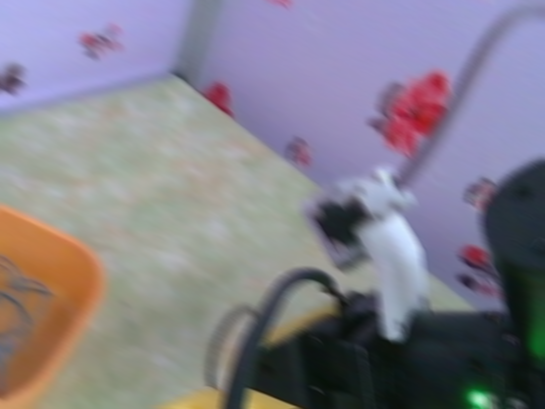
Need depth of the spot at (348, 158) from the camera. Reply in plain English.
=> Approximately 0.766 meters.
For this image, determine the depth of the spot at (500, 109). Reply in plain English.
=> Around 0.636 meters.
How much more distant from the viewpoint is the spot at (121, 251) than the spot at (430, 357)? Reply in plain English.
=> Approximately 0.272 meters.
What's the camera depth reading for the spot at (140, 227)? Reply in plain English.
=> I'd estimate 0.537 meters.
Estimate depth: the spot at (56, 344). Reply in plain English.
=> About 0.394 meters.
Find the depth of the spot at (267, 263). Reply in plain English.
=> 0.572 meters or so.
